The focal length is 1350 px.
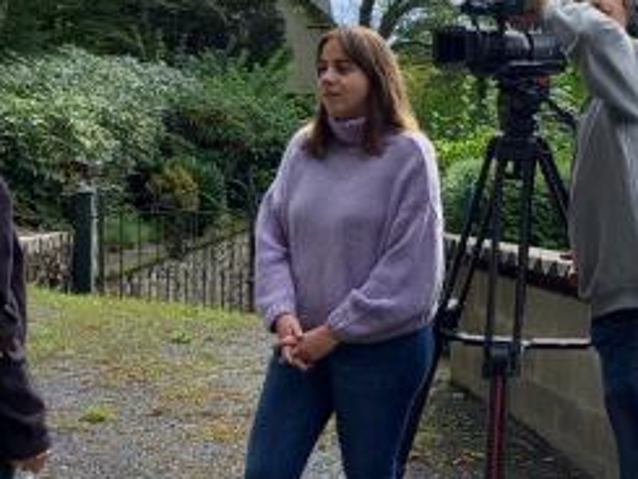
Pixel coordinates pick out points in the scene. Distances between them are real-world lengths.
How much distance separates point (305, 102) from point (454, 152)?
1607 cm

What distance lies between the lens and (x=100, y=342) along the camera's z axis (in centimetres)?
922

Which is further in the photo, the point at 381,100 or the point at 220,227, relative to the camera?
the point at 220,227

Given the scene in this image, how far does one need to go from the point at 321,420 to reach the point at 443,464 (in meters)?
2.58

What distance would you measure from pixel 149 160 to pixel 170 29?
1701 cm

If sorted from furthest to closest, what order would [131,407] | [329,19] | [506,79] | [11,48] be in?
1. [329,19]
2. [11,48]
3. [131,407]
4. [506,79]

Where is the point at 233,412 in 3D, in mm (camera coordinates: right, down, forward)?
(-422, 879, 7072)

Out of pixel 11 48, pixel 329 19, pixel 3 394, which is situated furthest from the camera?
pixel 329 19

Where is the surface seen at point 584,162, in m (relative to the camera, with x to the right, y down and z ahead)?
(0.66, -0.19, 3.30)

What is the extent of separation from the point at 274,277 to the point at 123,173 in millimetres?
15384

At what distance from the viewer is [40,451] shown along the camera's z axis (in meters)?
2.68

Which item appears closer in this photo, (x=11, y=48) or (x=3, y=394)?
(x=3, y=394)

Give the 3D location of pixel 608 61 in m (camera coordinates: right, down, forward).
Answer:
(0.69, -0.43, 3.17)

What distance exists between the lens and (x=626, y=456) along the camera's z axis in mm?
3326

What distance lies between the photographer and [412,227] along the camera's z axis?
3.47 meters

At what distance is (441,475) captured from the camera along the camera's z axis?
587 centimetres

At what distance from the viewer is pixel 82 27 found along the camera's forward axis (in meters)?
34.2

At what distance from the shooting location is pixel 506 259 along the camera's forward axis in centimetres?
639

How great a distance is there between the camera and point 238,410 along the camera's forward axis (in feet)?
23.4

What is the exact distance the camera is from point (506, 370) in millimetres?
3351

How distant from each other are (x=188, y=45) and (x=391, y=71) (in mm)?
33217

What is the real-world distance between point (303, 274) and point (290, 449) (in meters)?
0.45
